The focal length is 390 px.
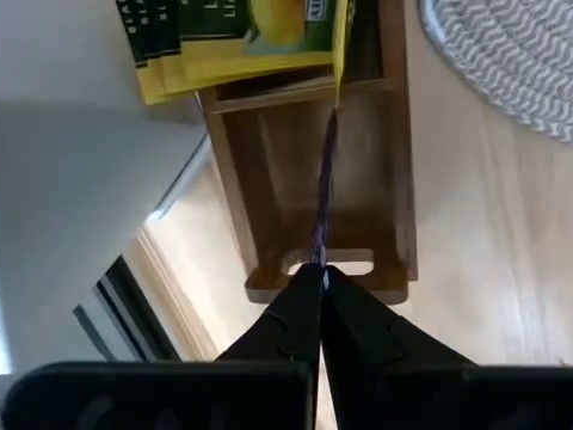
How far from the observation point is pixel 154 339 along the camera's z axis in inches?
11.45

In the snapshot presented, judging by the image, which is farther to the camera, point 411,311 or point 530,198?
point 411,311

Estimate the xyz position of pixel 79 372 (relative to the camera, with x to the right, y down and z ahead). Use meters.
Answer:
(-0.018, 0.014, 0.034)

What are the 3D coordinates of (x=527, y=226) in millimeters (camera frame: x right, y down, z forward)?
(116, 5, 184)

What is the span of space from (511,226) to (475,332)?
0.069 m

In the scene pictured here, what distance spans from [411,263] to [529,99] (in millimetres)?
83

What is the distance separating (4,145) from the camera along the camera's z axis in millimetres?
83

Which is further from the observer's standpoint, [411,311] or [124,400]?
[411,311]

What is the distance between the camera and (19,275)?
0.324 feet

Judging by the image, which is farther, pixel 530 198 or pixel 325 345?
pixel 530 198

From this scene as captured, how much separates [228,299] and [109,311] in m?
0.097

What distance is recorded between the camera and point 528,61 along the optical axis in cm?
15.1

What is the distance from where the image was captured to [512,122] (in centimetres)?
16.5

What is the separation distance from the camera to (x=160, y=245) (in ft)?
0.835

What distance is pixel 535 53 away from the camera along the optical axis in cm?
14.9

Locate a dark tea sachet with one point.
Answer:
(325,179)

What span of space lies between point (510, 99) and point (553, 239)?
0.073m

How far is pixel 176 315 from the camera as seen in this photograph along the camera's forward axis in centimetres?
28.2
